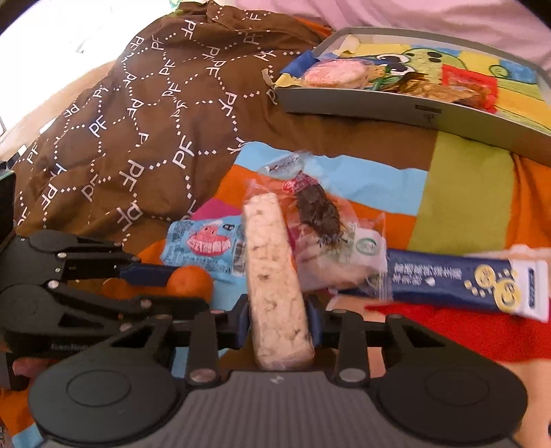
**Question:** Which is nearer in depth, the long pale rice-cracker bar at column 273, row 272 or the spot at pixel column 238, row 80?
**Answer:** the long pale rice-cracker bar at column 273, row 272

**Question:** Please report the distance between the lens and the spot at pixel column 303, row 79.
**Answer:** Approximately 23.9 centimeters.

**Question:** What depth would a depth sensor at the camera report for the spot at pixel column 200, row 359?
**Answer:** About 6.2 centimeters from the camera.

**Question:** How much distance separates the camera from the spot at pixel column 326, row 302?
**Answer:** 17.8 centimeters or so.

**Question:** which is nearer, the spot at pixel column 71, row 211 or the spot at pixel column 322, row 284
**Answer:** The spot at pixel column 322, row 284 is closer.

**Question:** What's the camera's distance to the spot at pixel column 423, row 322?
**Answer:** Approximately 14.3 centimeters.

